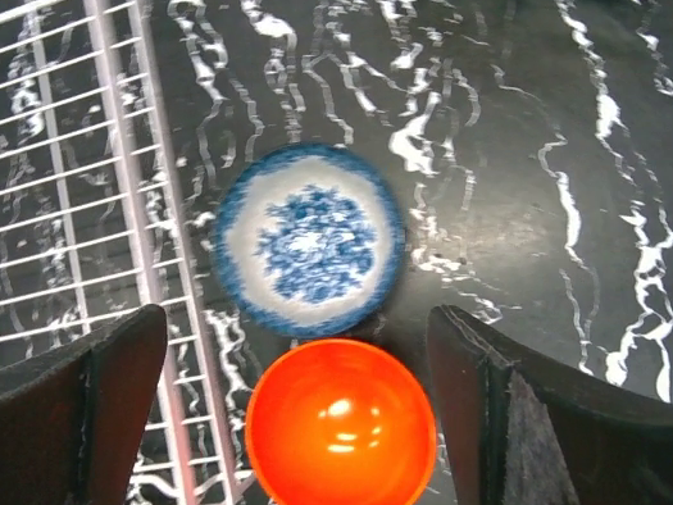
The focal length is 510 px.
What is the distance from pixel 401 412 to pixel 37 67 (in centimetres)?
39.5

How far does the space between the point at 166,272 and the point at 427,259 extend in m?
0.195

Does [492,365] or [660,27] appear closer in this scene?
[492,365]

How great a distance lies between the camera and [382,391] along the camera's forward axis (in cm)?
31.6

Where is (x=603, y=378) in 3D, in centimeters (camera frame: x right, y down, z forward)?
(16.9, 8.0, 32.1)

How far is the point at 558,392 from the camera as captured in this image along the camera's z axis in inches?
3.20

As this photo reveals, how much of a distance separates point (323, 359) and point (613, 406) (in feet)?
0.820

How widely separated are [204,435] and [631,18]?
0.407 meters

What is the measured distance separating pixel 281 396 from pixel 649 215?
0.259 m

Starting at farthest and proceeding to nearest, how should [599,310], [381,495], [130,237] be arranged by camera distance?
1. [130,237]
2. [599,310]
3. [381,495]

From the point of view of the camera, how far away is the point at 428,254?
1.131 feet

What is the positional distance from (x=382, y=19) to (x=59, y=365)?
0.337 metres

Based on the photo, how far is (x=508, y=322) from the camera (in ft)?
1.093

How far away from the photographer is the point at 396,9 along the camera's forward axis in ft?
1.173

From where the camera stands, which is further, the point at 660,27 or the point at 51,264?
the point at 51,264

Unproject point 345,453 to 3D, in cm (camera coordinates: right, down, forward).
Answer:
(0.6, 12.9, 32.4)

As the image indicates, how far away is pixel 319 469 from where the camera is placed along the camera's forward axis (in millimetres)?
320

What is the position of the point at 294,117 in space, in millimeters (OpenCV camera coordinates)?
(-31, -98, 368)

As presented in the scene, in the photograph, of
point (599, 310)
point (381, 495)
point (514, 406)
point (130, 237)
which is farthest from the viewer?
point (130, 237)

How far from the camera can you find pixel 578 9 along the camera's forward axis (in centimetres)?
33.5

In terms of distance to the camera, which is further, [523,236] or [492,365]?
[523,236]

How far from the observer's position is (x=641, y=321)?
12.53 inches

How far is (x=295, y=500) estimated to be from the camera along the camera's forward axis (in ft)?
0.993
